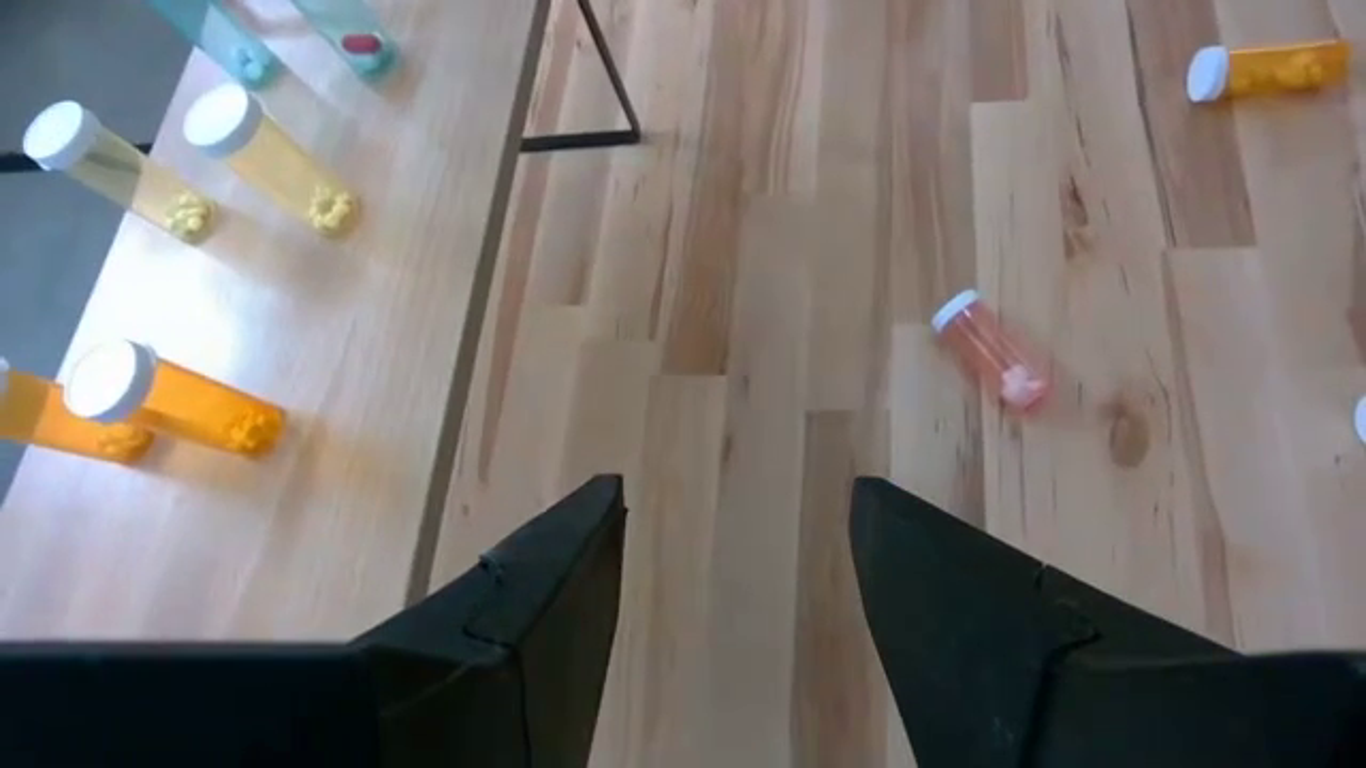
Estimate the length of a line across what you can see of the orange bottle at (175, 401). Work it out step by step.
Actual size ≈ 2.2 cm
Endpoints: (168, 435), (183, 370)
Size in the image = √((183 - 168)² + (435 - 370)²) = 67 px
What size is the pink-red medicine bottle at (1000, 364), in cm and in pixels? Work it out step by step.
Actual size ≈ 6.5 cm
Endpoints: (948, 304), (1036, 406)
Size in the image = √((1036 - 948)² + (406 - 304)²) = 135 px
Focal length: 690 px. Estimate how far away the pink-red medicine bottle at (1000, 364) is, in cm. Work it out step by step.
Depth = focal length × actual size / size in the image = 690 × 6.5 / 135 = 33.2 cm
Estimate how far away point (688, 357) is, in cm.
39.1
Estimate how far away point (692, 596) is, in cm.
34.8
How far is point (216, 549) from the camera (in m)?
0.249
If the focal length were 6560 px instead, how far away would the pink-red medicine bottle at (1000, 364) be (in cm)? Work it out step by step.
Depth = focal length × actual size / size in the image = 6560 × 6.5 / 135 = 315.9 cm
